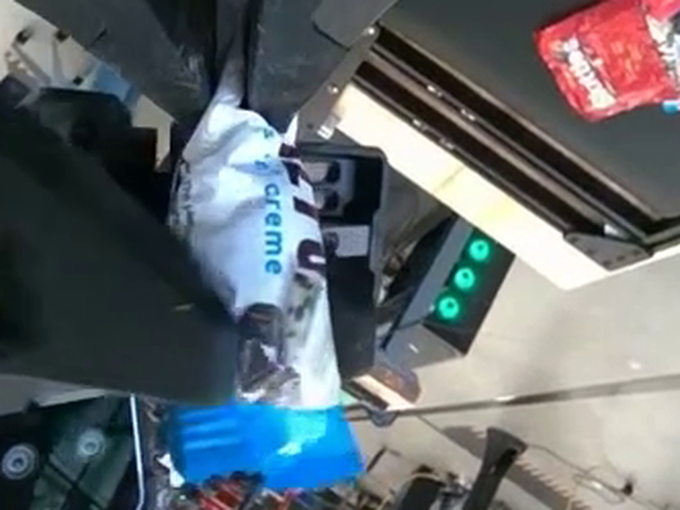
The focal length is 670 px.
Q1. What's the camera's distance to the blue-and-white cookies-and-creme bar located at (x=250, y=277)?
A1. roughly 0.09 meters

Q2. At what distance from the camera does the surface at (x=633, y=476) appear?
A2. roughly 3.78 meters

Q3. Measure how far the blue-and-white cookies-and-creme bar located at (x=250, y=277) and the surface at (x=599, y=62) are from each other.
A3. roughly 0.45 meters

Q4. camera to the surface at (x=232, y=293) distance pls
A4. roughly 0.09 meters

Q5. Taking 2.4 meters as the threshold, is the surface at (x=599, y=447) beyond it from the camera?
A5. yes

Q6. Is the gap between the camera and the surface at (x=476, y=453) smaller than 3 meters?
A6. no

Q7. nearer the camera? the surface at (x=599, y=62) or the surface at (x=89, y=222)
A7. the surface at (x=89, y=222)

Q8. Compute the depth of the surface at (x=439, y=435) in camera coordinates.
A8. roughly 5.05 meters

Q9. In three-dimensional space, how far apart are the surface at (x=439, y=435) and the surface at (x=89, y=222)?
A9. roughly 5.18 meters

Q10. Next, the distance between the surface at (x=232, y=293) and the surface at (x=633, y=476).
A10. roughly 4.19 meters

